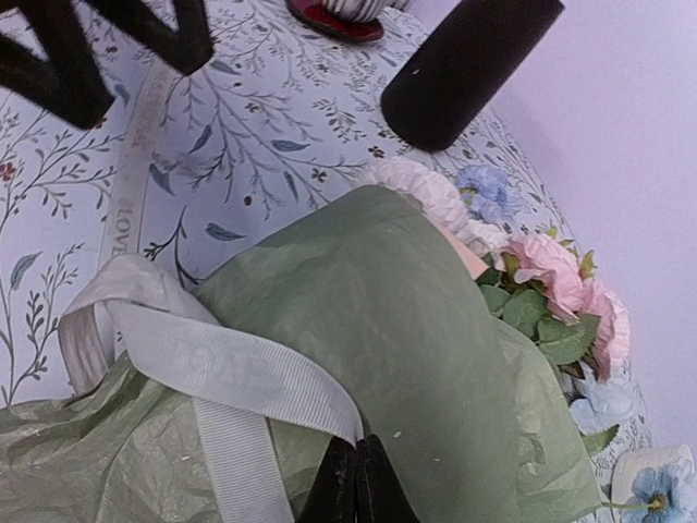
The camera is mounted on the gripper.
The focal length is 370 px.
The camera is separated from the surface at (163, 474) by 10 centimeters.
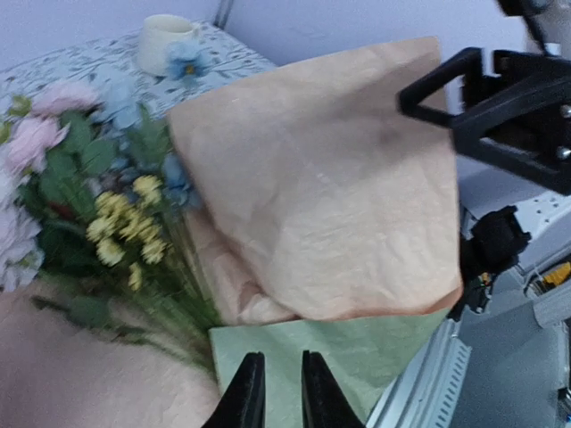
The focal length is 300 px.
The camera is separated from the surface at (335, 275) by 29 centimeters.
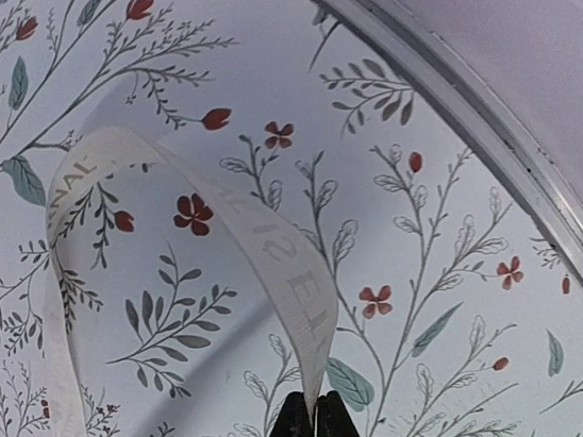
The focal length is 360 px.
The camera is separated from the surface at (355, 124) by 14 centimeters.
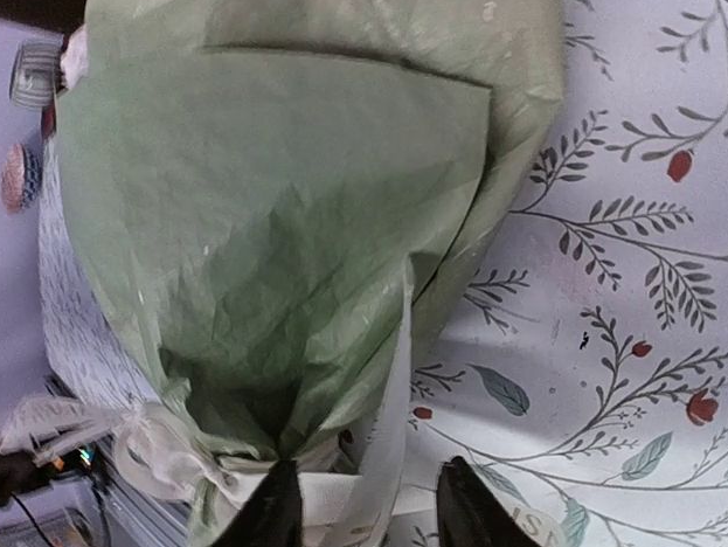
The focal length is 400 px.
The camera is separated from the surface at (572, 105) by 11 centimeters.
